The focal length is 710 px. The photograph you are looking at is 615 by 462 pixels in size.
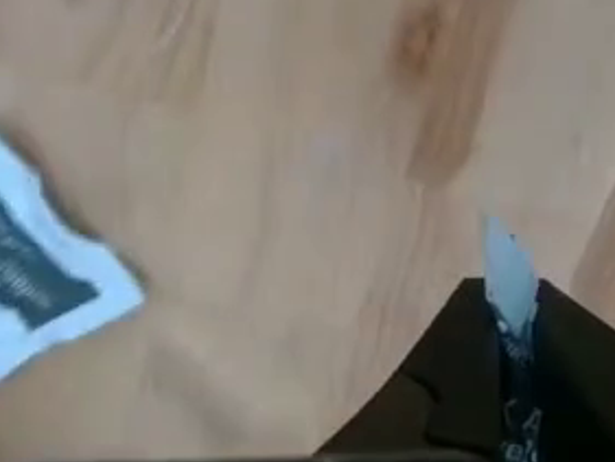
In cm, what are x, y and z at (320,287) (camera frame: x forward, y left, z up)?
(16.7, -0.4, -1.3)

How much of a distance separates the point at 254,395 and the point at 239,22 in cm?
9.2

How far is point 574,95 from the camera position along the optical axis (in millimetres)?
140

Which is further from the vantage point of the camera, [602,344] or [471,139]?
[471,139]

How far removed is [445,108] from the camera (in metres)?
0.144

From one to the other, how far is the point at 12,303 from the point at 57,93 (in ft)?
0.169

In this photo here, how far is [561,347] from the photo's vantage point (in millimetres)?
77

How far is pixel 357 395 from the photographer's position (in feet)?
0.596

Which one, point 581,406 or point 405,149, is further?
point 405,149

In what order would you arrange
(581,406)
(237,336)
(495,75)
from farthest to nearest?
1. (237,336)
2. (495,75)
3. (581,406)

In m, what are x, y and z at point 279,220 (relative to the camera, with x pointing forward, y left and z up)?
(0.159, 0.006, 0.003)

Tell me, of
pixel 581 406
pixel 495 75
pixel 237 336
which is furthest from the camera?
pixel 237 336

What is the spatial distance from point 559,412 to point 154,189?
4.15 inches

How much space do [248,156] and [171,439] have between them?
8.2cm

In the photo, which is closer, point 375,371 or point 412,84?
point 412,84

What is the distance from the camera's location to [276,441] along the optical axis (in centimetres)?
19.0

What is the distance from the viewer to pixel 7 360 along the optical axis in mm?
182

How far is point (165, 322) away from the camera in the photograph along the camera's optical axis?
0.573 feet

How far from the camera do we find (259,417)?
7.36 inches

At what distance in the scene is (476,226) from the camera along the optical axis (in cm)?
15.6

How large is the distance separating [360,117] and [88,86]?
0.177 feet

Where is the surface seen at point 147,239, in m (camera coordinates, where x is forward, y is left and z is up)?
(0.164, 0.034, -0.002)
